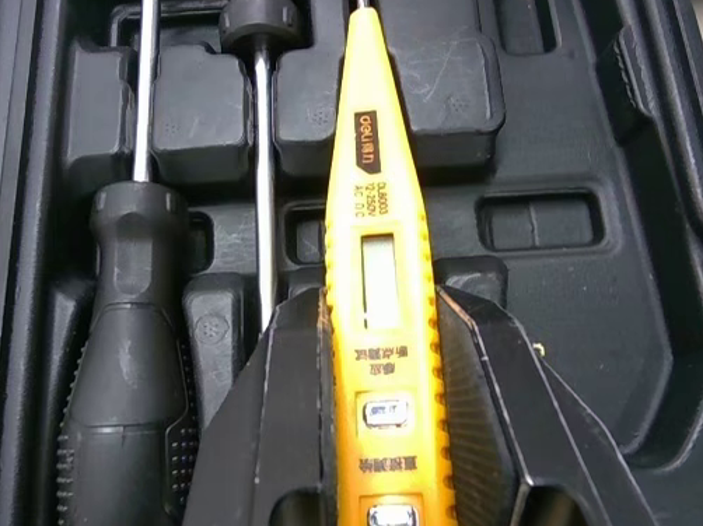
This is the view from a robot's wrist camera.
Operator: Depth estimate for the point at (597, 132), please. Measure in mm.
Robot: 129 millimeters
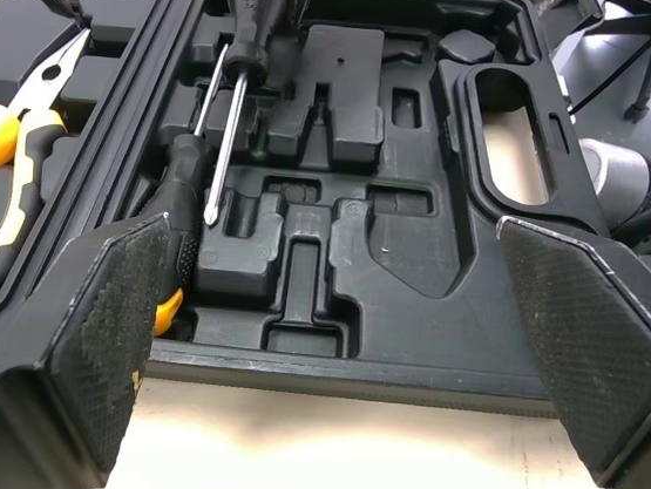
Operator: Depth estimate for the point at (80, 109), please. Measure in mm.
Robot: 193 millimeters
